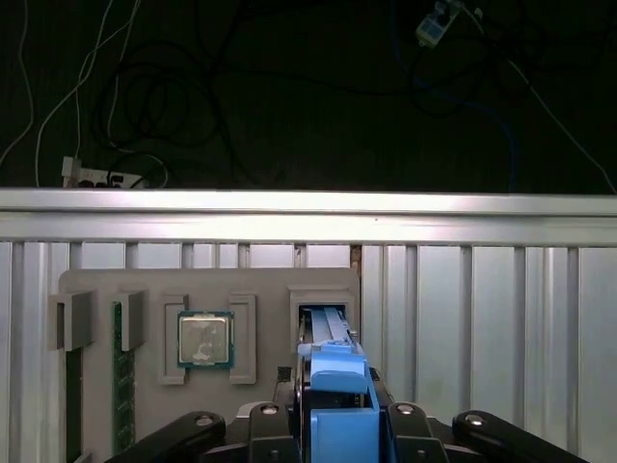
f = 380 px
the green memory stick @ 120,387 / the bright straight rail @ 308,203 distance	7in
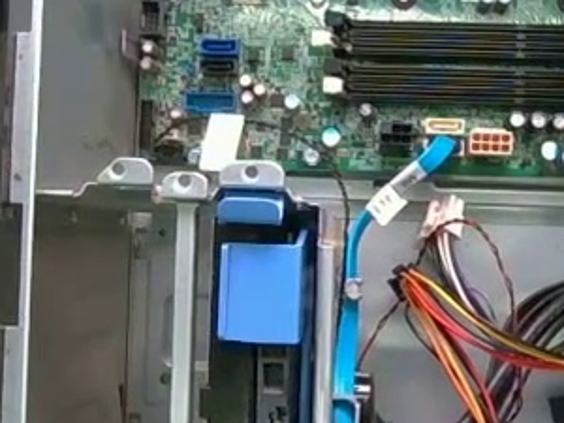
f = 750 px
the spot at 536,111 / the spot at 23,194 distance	9in
